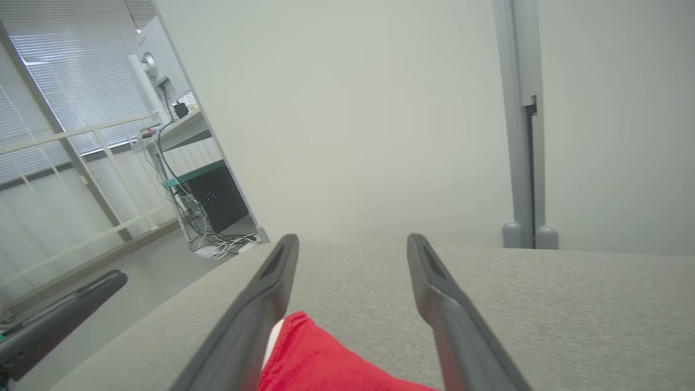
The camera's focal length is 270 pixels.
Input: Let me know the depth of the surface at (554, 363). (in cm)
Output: Maybe 19 centimetres.
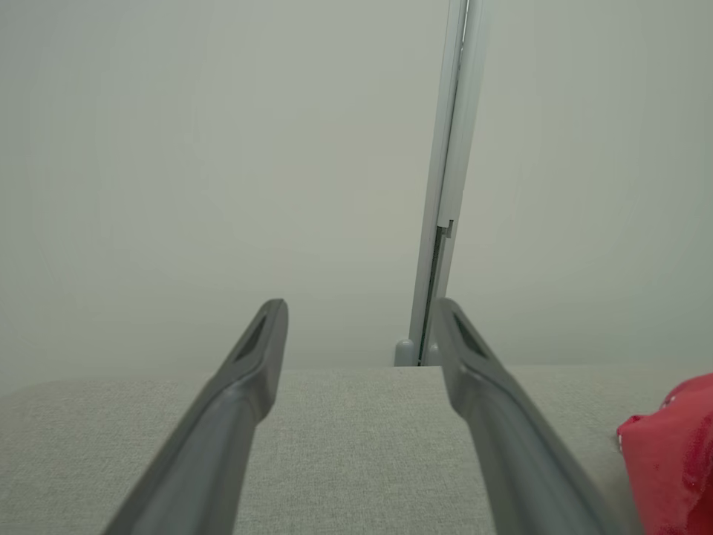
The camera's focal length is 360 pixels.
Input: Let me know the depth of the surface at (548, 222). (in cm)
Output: Maybe 71 centimetres.
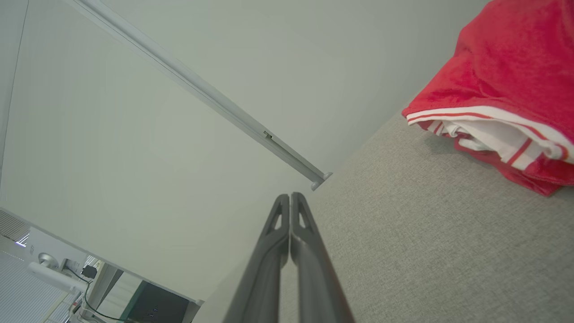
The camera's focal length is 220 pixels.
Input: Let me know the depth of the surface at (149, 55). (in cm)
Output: Maybe 64 centimetres.
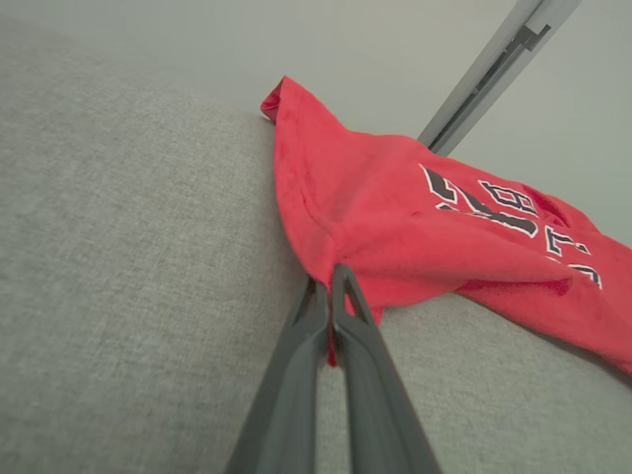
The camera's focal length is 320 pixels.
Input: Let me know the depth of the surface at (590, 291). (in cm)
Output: Maybe 19 centimetres.
